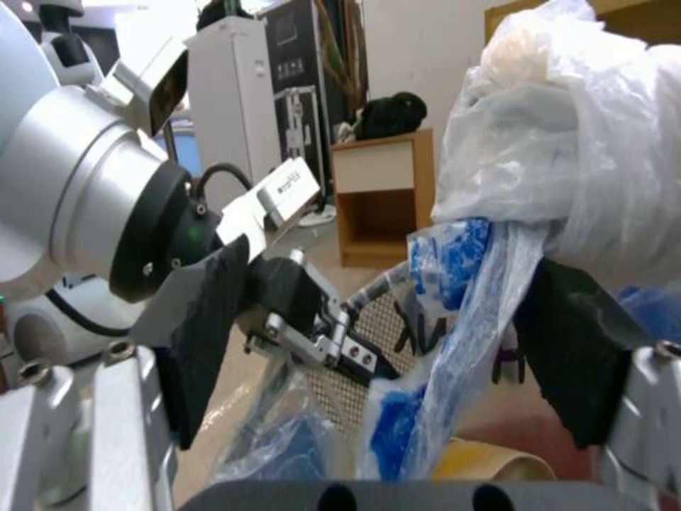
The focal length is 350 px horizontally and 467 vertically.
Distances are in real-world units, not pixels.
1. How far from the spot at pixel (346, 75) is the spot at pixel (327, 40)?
Roughly 0.258 m in a straight line.
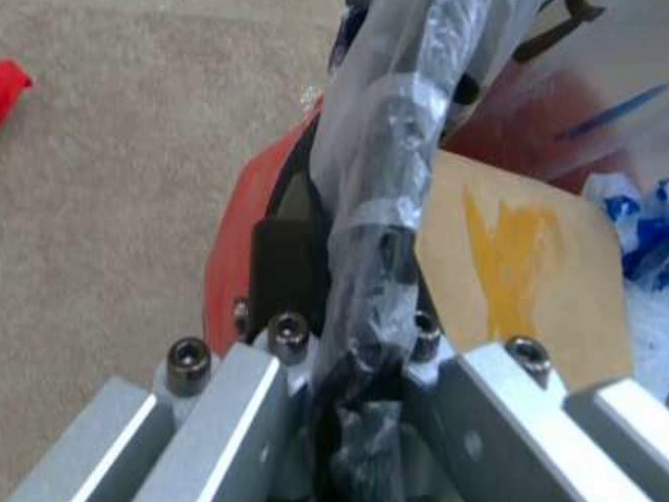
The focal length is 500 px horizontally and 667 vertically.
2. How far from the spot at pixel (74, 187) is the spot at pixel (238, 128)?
Roughly 0.168 m in a straight line.
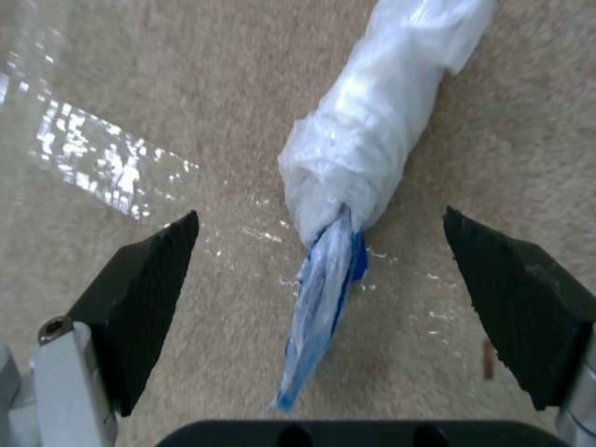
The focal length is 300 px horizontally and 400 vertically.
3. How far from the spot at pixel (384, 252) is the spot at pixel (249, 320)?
Roughly 0.080 m in a straight line.
